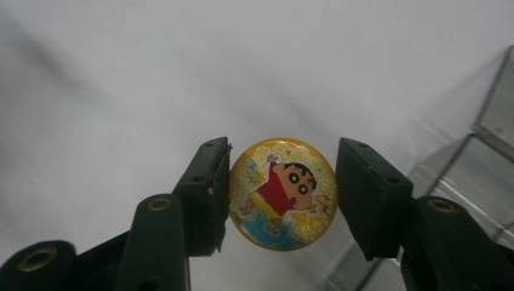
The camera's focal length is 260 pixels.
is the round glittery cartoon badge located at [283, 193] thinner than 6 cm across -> yes
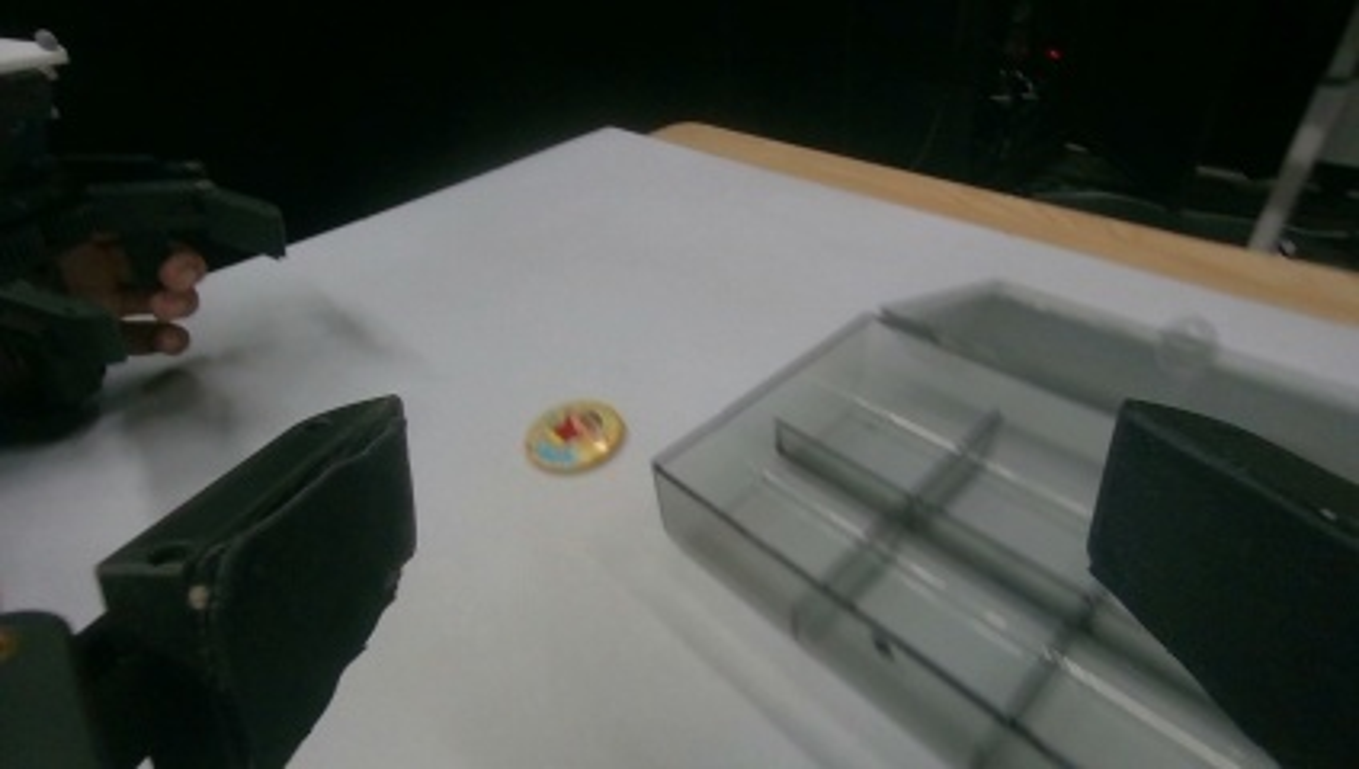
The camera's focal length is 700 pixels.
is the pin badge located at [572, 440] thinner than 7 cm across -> yes
